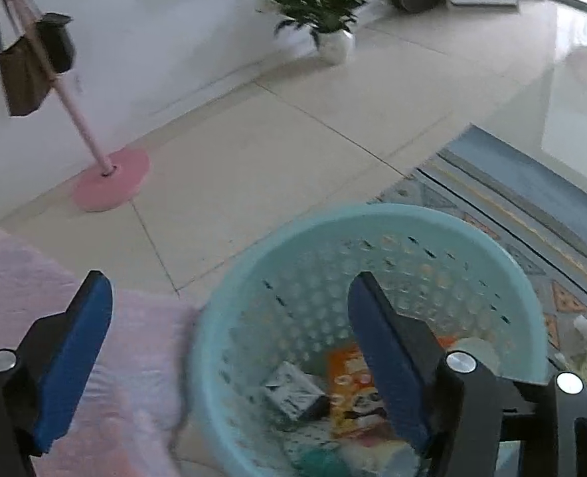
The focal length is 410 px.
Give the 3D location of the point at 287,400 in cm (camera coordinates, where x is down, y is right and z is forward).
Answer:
(15.5, -0.2, 37.1)

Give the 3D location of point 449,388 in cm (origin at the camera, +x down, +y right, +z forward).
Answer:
(3.1, 3.2, 7.6)

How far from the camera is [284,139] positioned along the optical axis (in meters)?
1.51

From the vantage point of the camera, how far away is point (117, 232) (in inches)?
52.87

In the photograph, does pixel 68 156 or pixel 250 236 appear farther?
pixel 68 156

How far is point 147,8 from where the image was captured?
1385 mm

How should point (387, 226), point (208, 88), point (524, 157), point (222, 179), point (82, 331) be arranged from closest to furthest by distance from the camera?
point (82, 331) → point (387, 226) → point (524, 157) → point (222, 179) → point (208, 88)

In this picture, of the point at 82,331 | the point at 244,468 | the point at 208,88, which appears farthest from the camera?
the point at 208,88

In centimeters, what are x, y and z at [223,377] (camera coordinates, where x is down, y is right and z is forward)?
(10.9, -5.1, 30.3)

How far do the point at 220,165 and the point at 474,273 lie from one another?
1272 millimetres

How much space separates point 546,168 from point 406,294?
0.50 m

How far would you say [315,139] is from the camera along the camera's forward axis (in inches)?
58.06

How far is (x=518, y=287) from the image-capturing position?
0.906 feet

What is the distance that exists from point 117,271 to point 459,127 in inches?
50.70

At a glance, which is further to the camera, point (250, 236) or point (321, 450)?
point (250, 236)

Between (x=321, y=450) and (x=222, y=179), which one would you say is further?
(x=222, y=179)

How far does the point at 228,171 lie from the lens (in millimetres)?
1448

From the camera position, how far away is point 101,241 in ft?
4.35

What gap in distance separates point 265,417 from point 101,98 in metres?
1.58

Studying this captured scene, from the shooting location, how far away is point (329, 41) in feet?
5.60

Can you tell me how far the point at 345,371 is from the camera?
16.06 inches

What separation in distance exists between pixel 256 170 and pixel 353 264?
1.09 metres

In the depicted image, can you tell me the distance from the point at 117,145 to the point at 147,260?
2.428 feet
